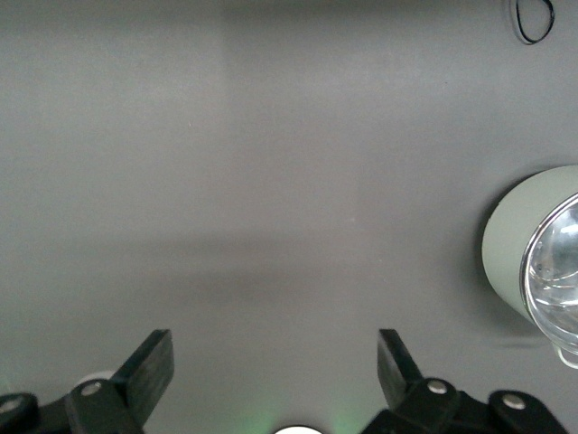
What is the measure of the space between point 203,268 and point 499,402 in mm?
568

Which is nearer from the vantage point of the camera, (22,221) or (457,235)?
(457,235)

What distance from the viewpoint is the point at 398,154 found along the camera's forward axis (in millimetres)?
552

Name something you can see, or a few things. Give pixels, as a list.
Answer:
- glass lid (537, 262)

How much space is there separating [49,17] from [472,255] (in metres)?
0.778

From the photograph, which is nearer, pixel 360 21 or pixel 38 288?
pixel 360 21

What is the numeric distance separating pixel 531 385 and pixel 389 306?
0.995 feet

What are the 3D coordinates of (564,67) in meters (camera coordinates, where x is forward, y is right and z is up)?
(0.507, 0.400, 0.221)

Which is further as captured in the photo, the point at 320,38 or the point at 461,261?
the point at 461,261

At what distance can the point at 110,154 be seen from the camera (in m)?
0.583

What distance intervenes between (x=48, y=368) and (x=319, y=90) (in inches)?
29.34

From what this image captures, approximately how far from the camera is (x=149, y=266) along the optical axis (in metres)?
0.627

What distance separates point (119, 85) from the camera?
1.824 feet

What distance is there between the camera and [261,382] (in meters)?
0.668

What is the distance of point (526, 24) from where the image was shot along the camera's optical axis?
498mm

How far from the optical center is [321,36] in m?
0.520

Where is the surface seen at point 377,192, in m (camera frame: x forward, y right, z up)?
(0.569, 0.139, 0.043)

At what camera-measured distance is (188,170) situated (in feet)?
1.905
